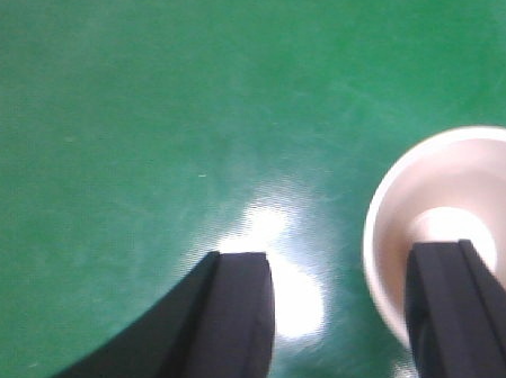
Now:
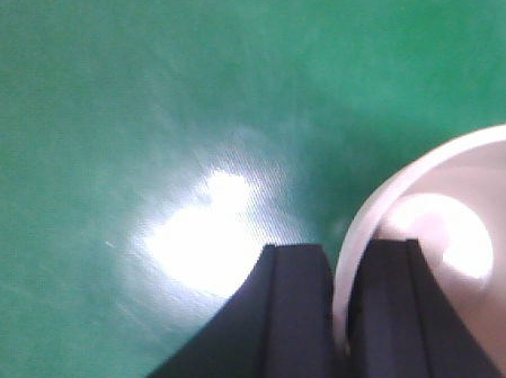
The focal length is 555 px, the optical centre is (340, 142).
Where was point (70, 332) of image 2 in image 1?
[181, 244]
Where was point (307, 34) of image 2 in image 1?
[347, 25]
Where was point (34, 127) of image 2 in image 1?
[153, 101]
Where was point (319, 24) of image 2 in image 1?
[356, 18]
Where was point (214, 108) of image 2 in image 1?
[280, 82]
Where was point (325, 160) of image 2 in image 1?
[363, 116]
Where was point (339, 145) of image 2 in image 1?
[374, 105]
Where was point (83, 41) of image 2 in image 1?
[186, 39]
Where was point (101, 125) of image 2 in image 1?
[200, 97]
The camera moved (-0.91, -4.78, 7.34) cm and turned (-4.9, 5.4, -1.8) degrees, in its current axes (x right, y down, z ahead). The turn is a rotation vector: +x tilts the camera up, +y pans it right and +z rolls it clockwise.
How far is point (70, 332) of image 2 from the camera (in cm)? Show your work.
Same point in image 1: (181, 244)
Lens distortion: small
Without the rotation = (181, 244) rotated by (4.9, -5.4, 1.8) degrees = (122, 192)
Shift in y = 192 - 332 = -140 px
Pixels from centre = 192 - 142 = 50 px
Depth = (focal length · move down - pixels from centre · move ahead) / shift = (555 · (-4.78) - 50 · 7.34) / (-140) = (-2652.9 - 367) / (-140) = -3019.9 / (-140) = 21.6 cm
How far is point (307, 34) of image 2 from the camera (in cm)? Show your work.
Same point in image 1: (347, 25)
Lens distortion: small
Without the rotation = (347, 25) rotated by (4.9, -5.4, 1.8) degrees = (299, -27)
Shift in y = -27 - 34 = -61 px
Pixels from centre = -27 - 142 = -169 px
Depth = (focal length · move down - pixels from centre · move ahead) / shift = (555 · (-4.78) - (-169) · 7.34) / (-61) = (-2652.9 - (-1240.46)) / (-61) = -1412.44 / (-61) = 23.2 cm
